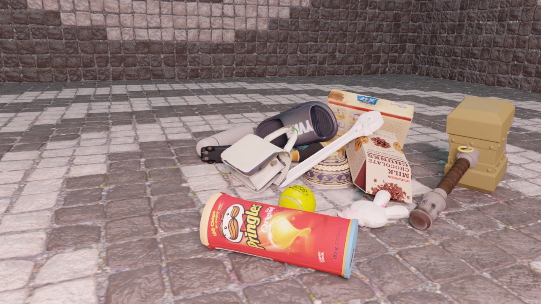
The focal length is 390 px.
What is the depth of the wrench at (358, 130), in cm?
83.6
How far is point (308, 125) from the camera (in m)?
0.973
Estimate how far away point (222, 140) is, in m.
1.066
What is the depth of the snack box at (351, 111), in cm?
99.7
